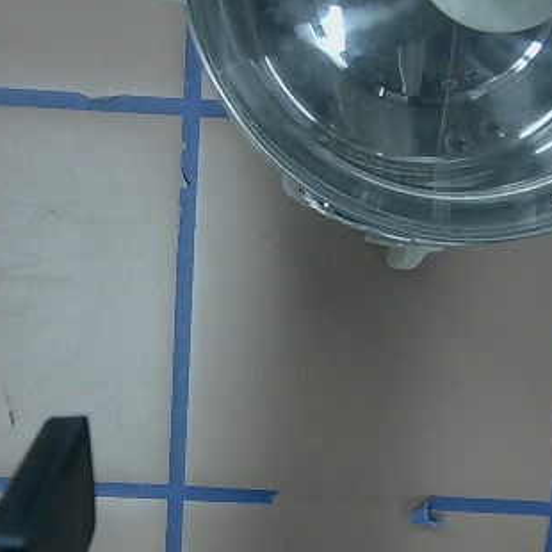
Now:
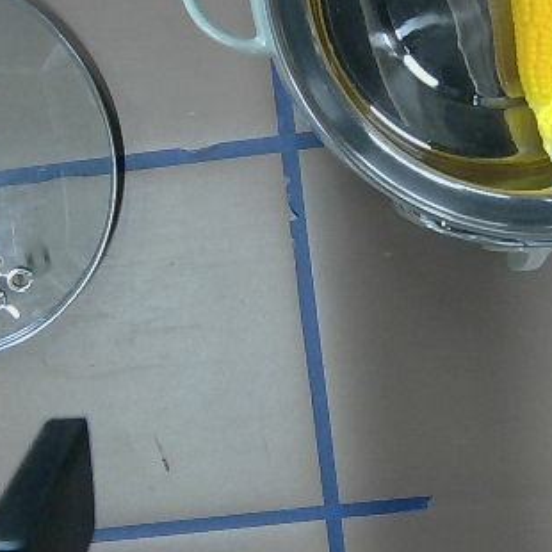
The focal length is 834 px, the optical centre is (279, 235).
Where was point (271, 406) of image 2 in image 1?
[130, 375]
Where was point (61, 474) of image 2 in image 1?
on the gripper
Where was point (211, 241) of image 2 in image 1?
[95, 194]
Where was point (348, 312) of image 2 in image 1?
[224, 291]
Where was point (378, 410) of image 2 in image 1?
[238, 395]
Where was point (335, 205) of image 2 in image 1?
[229, 179]
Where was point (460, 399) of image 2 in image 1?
[322, 397]
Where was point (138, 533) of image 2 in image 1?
out of view
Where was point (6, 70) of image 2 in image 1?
out of view
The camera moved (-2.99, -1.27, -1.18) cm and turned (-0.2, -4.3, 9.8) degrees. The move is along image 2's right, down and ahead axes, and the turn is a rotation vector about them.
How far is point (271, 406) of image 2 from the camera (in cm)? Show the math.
Same point in image 1: (130, 375)
Lens distortion: small
Without the rotation = (130, 375) rotated by (0.2, 4.3, -9.8) degrees = (219, 388)
Shift in x = 219 - 271 = -52 px
Pixels from centre = 219 - 279 = -60 px
Depth = (focal length * move right - pixels from centre * move ahead) / shift = (834 * (-2.99) - (-60) * (-1.18)) / (-52) = (-2493.66 - 70.8) / (-52) = -2564.46 / (-52) = 49.3 cm
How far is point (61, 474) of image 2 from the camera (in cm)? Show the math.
Same point in image 1: it moves with the camera, so can't triangulate
Estimated depth ≈ 12.4 cm
